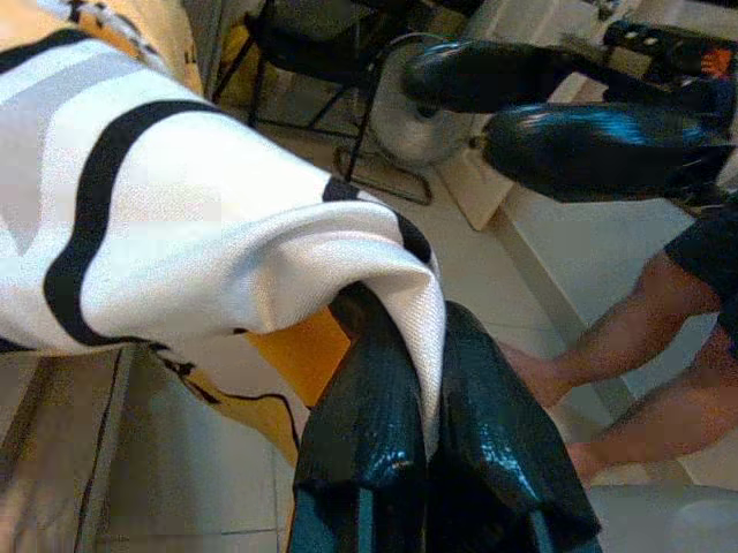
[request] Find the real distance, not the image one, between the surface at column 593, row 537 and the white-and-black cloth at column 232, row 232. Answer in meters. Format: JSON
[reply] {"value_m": 0.065}
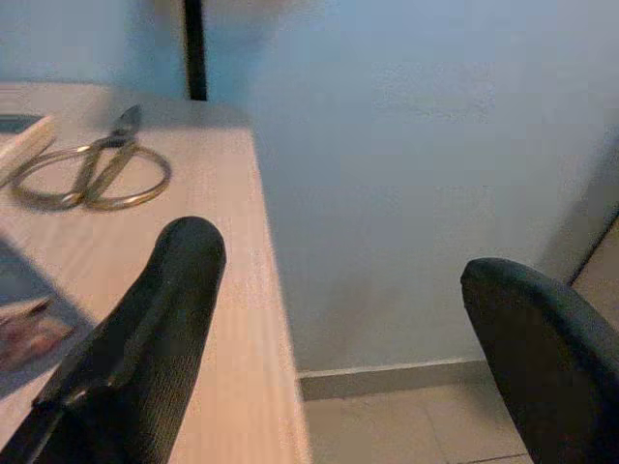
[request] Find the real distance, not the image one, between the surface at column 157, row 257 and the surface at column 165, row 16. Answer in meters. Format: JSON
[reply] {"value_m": 0.407}
